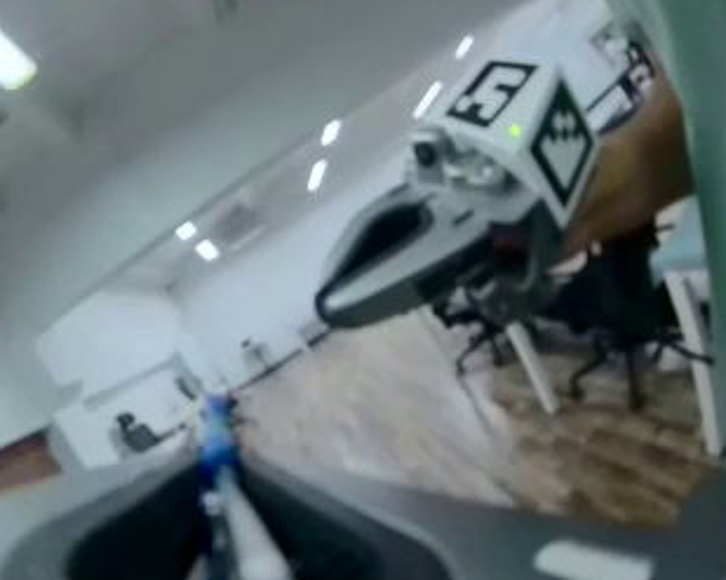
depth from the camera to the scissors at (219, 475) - 10 cm
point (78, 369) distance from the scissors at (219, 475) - 298 cm
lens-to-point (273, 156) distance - 235 cm
